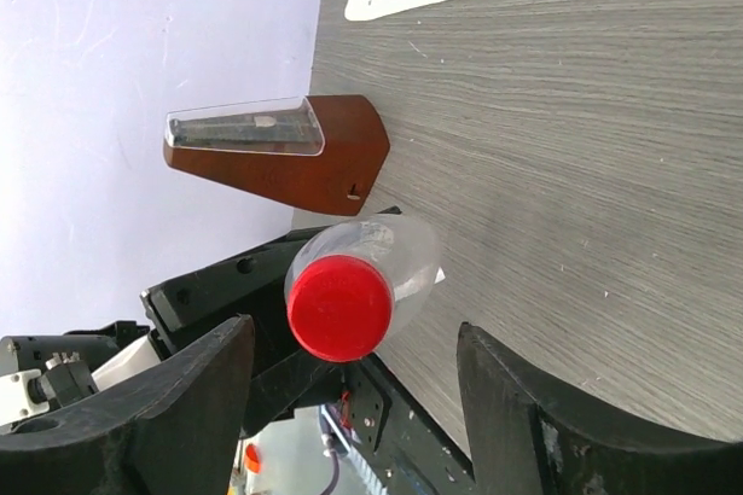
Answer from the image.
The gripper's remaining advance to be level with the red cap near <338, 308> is 0.7 centimetres.
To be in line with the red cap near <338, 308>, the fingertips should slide 0.4 centimetres left.
